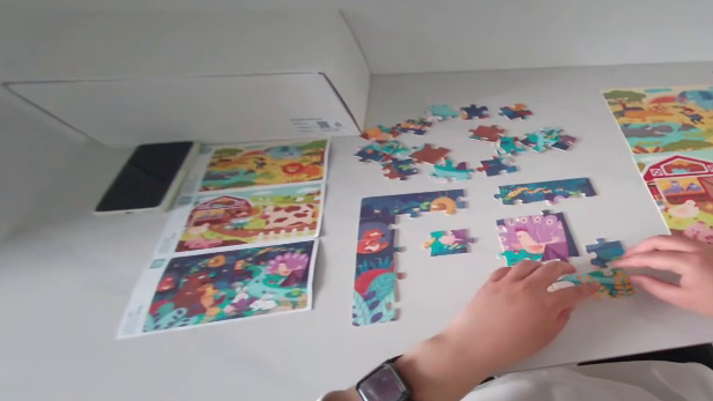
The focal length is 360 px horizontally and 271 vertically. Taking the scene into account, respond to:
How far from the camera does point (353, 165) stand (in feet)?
2.03

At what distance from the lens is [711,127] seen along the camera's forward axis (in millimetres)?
452

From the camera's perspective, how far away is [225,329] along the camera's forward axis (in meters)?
0.48

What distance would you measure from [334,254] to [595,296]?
320mm

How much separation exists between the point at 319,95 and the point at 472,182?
0.27 m

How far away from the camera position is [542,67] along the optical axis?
28.38 inches

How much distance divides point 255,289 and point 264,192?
0.630 feet

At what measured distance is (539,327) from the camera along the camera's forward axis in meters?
0.27

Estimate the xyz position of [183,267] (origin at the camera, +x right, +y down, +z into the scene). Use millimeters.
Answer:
(-181, 110, 572)

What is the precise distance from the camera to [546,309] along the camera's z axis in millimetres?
274

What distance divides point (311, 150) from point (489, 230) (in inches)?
13.02

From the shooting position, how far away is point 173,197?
0.68 metres

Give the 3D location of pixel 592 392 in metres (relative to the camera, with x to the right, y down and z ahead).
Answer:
(0.222, 0.273, 0.302)

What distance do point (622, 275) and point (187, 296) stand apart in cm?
49.1

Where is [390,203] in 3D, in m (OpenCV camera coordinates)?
(0.041, 0.003, 0.543)

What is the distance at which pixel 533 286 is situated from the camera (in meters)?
0.30

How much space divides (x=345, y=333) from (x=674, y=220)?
1.414ft

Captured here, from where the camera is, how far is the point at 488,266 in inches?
16.32
